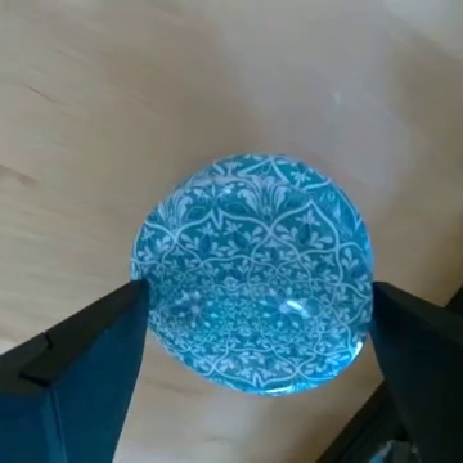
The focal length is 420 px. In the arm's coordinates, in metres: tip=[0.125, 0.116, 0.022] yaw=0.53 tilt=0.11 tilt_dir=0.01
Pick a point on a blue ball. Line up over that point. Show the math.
Blue ball: pixel (252, 273)
Spot straight below the gripper: (263, 300)
Gap right in the picture ~ -0.005 m
Gap up in the picture ~ 0.013 m
Picture right, in the arm's axes = (cos(yaw), sin(yaw)) = (cos(0.53), sin(0.53)) = (0.863, 0.506)
Picture up, in the arm's axes = (-sin(yaw), cos(yaw)) = (-0.506, 0.863)
Move = gap right * picture right + gap up * picture up = -0.005 * (0.863, 0.506) + 0.013 * (-0.506, 0.863) = (-0.011, 0.009) m
New position = tip + move = (0.125, 0.116) + (-0.011, 0.009) = (0.114, 0.125) m
Distance to move = sqrt((-0.011)**2 + 0.009**2) = 0.014 m
Lined up to begin with (within 0.02 m)? 0.014 < 0.02, so yes
